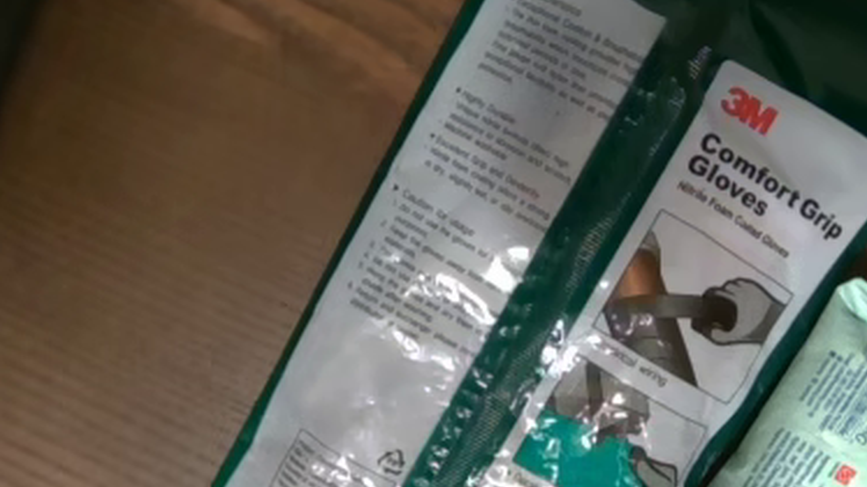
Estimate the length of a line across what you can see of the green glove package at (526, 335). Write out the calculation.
Physical span ≈ 12.9 cm
Edges: (351, 227), (719, 455)
Apparent span = √((719 − 351)² + (455 − 227)²) = 433 px
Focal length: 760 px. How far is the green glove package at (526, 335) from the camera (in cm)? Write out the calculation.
Depth = focal length × physical span / apparent span = 760 × 12.9 / 433 = 22.6 cm
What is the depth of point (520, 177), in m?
0.217
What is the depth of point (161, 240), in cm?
23.9
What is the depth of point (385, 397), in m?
0.228
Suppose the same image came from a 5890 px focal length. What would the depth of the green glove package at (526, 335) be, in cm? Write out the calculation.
Depth = focal length × physical span / apparent span = 5890 × 12.9 / 433 = 175.5 cm
